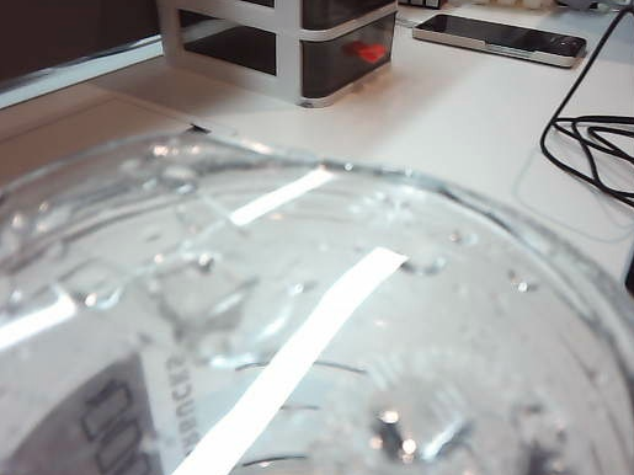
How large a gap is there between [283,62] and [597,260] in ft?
0.839

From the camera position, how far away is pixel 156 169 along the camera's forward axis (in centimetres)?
33.8

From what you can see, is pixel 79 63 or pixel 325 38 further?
pixel 79 63

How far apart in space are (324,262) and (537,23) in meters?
0.508

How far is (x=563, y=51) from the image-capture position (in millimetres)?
521

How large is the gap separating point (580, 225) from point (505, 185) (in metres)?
0.052

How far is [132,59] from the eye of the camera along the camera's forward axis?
488 millimetres

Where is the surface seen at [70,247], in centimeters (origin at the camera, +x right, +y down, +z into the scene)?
(-11.8, 0.5, 27.5)

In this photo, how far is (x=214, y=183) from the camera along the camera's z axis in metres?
0.326

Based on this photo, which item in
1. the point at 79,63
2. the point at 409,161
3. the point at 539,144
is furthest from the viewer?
the point at 79,63

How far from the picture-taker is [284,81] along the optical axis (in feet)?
1.379

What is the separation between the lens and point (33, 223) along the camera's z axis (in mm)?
291

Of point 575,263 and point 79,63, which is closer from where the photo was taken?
point 575,263

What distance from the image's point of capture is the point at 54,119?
0.391m

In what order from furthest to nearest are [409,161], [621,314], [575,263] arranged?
[409,161] → [575,263] → [621,314]

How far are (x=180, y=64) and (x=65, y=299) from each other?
0.285 metres

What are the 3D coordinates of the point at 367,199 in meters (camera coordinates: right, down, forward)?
(0.029, -0.021, 0.316)

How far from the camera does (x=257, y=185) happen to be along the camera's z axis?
32.6 cm

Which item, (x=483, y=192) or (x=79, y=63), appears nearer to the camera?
(x=483, y=192)

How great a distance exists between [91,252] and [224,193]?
7.8 cm

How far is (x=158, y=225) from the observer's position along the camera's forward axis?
0.291 meters

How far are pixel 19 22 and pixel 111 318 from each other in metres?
0.251

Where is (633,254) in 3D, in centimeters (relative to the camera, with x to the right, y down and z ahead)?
(15.7, 0.8, 27.2)
